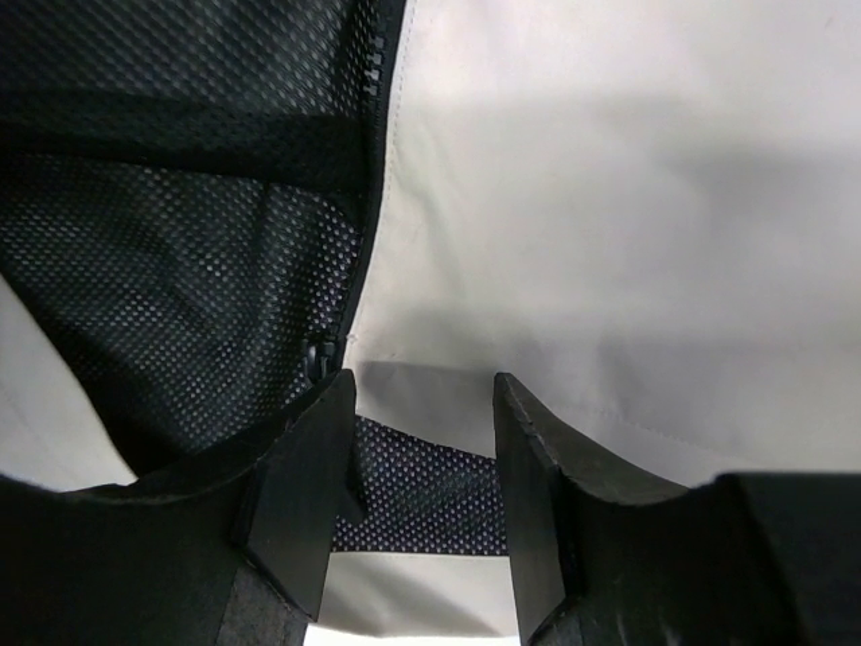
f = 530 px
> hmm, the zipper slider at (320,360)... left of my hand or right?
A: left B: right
A
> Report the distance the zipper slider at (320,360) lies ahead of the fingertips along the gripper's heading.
0.3 in
